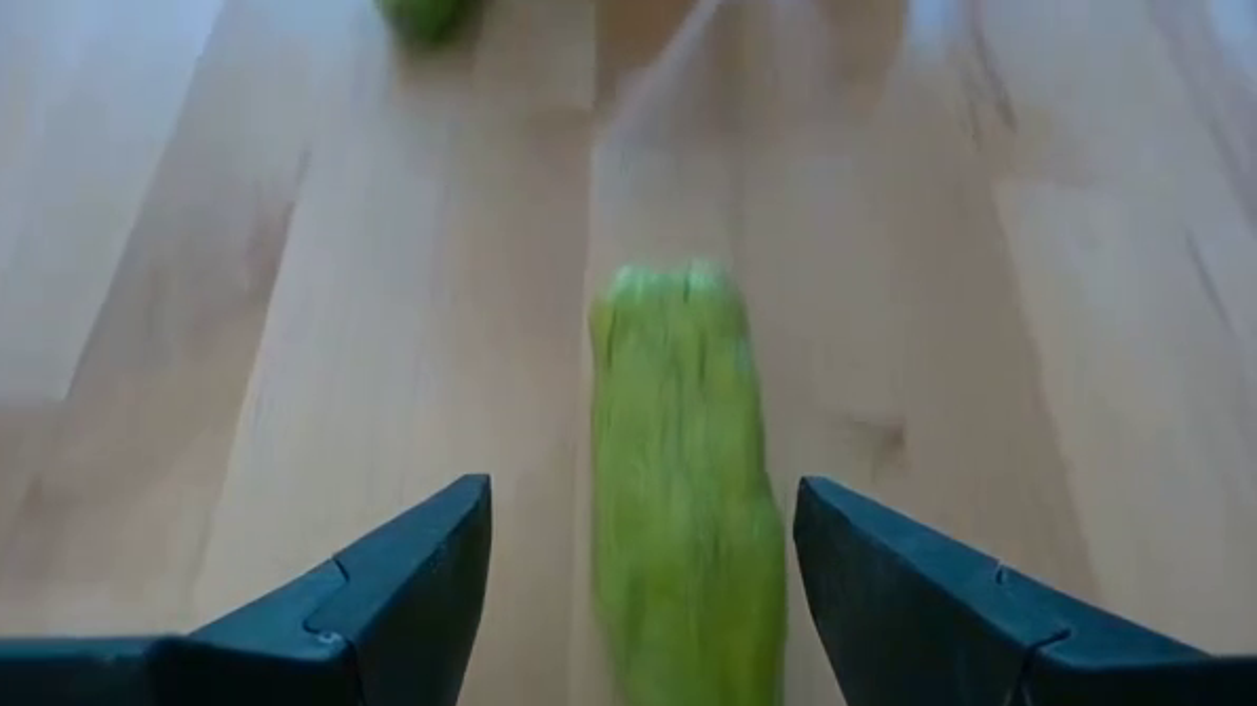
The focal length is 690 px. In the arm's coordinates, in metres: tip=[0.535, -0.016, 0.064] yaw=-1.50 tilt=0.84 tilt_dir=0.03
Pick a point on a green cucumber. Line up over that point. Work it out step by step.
Green cucumber: pixel (688, 496)
Where the gripper would land: (633, 552)
Error right in the image ≈ 0.011 m
Error up in the image ≈ 0.010 m
Image right, in the arm's axes = (cos(yaw), sin(yaw)) = (cos(-1.50), sin(-1.50)) = (0.071, -0.997)
Image up, in the arm's axes = (-sin(yaw), cos(yaw)) = (0.997, 0.071)
Move = error right × image right + error up × image up = 0.011 × (0.071, -0.997) + 0.010 × (0.997, 0.071) = (0.011, -0.010) m
Goal = tip + move = (0.535, -0.016) + (0.011, -0.010) = (0.546, -0.026) m
Length of the move = √(0.011² + (-0.010)²) = 0.015 m
Lined up already (within 0.02 m)? 0.015 < 0.02, so yes
